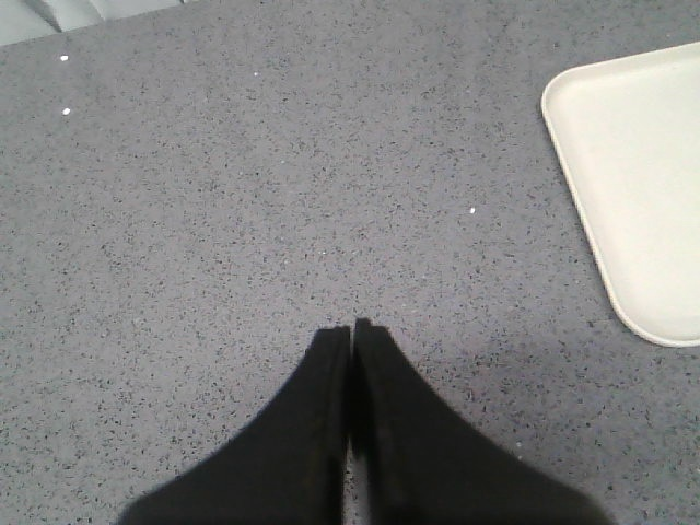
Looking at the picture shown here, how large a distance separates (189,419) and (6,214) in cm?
26.7

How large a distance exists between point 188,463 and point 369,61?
0.350 metres

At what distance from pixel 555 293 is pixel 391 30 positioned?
0.930ft

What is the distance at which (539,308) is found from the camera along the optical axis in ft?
1.143

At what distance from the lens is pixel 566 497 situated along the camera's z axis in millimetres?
61

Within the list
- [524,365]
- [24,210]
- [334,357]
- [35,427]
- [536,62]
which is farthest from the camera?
[24,210]

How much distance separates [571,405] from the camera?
31.9cm

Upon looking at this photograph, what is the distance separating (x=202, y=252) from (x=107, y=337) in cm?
9.1

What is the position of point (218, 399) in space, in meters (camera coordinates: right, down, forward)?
(-0.089, 0.108, 0.360)

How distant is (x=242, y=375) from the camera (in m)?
0.364

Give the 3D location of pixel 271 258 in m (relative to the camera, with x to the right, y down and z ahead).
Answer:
(-0.060, 0.015, 0.403)

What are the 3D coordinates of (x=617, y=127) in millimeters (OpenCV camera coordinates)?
(195, -81, 396)

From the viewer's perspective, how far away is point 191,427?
1.163 ft

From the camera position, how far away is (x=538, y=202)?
383 mm

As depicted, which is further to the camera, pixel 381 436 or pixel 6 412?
pixel 6 412

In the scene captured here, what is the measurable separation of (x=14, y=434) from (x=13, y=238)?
0.167 metres

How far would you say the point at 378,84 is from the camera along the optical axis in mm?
464

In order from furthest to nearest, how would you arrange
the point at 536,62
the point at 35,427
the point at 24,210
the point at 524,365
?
the point at 24,210, the point at 536,62, the point at 35,427, the point at 524,365

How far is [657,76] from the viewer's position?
409mm

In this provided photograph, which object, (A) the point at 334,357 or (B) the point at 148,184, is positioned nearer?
(A) the point at 334,357

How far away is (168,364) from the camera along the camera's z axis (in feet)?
1.240

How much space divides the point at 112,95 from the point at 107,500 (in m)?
0.359

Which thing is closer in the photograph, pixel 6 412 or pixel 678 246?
pixel 678 246
